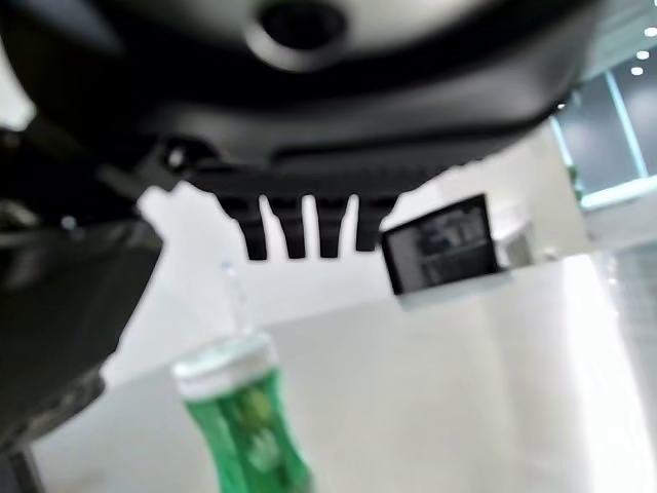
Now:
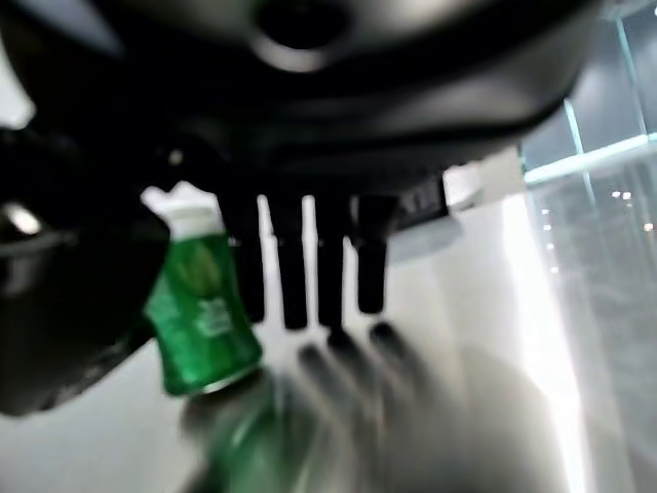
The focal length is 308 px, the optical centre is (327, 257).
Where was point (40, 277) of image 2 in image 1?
on the gripper
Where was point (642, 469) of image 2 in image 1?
out of view
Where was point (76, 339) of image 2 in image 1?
on the gripper
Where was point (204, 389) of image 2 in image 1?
out of view
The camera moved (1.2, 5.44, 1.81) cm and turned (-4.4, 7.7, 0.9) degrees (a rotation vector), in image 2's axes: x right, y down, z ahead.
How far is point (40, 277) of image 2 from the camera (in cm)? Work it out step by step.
Match in image 1: it moves with the camera, so can't triangulate
Depth ≈ 5.6 cm
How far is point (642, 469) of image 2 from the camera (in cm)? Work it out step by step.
Match in image 1: out of view, so can't triangulate
Depth ≈ 5.1 cm
